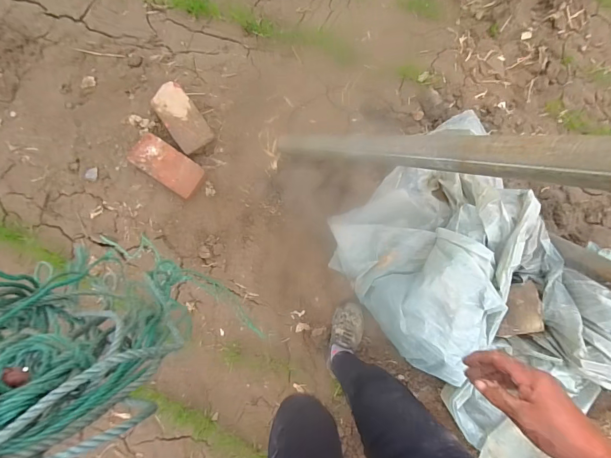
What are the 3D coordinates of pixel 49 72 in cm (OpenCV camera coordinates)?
(-80.5, -49.4, 113.1)

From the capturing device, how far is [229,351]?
3.684ft

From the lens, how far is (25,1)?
121.1 centimetres

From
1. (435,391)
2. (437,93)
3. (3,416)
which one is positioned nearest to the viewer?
(3,416)

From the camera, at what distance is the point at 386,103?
1.211m

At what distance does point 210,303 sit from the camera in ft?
3.722

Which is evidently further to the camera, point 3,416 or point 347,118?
point 347,118

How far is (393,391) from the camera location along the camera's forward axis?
67.3 centimetres

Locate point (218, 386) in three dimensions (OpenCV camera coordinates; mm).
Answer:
(-268, 489, 1113)

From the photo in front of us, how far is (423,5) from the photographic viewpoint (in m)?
1.235

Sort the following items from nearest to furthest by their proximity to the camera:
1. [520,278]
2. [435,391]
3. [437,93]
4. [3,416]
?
1. [3,416]
2. [520,278]
3. [435,391]
4. [437,93]

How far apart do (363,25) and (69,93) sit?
0.978 metres

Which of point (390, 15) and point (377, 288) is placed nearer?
point (377, 288)

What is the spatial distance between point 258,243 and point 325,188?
0.283 meters

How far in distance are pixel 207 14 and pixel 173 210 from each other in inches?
27.25

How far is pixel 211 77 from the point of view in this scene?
118.6cm

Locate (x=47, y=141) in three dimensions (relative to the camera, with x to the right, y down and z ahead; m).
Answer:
(-0.794, -0.268, 1.105)

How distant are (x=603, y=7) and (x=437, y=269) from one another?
113.8cm

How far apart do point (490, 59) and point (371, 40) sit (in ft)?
1.325

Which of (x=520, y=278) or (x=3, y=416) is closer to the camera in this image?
(x=3, y=416)

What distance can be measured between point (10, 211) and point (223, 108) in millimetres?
742

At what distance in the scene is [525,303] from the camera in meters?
0.916

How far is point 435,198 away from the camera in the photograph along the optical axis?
3.590 feet
